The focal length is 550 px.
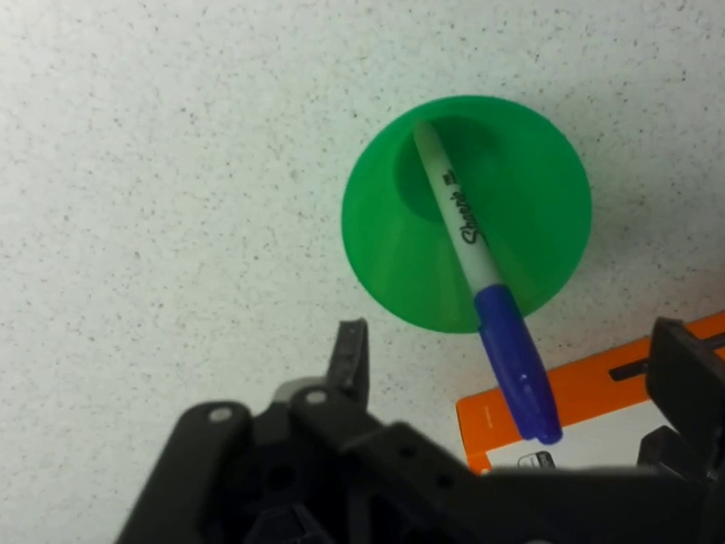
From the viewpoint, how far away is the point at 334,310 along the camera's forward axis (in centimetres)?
27.6

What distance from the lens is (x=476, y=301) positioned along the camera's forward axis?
0.18m

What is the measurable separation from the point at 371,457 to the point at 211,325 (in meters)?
0.21

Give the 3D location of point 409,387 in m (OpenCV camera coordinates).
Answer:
(0.025, 0.061, 0.291)

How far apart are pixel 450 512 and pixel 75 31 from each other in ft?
0.79

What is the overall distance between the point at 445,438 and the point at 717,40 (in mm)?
226

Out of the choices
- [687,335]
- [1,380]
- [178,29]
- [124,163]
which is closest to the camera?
[687,335]

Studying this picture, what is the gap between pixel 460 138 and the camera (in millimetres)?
229

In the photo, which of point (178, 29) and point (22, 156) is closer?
point (178, 29)

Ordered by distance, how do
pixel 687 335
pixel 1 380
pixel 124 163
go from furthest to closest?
pixel 1 380 > pixel 124 163 > pixel 687 335

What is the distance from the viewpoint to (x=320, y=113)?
23.9cm

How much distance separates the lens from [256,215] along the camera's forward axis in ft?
0.85

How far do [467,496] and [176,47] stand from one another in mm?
217

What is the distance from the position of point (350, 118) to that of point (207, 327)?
0.13m

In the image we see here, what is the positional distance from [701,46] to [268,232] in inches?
7.90

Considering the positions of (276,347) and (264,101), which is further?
(276,347)

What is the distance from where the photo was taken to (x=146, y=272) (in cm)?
27.5

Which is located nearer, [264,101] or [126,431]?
[264,101]

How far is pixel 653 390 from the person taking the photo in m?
0.15

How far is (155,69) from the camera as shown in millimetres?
237

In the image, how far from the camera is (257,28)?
0.23 meters

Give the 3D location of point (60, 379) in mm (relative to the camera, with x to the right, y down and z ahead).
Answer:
(-158, 57, 304)

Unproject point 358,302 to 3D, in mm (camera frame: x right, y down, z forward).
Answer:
(-2, 15, 274)
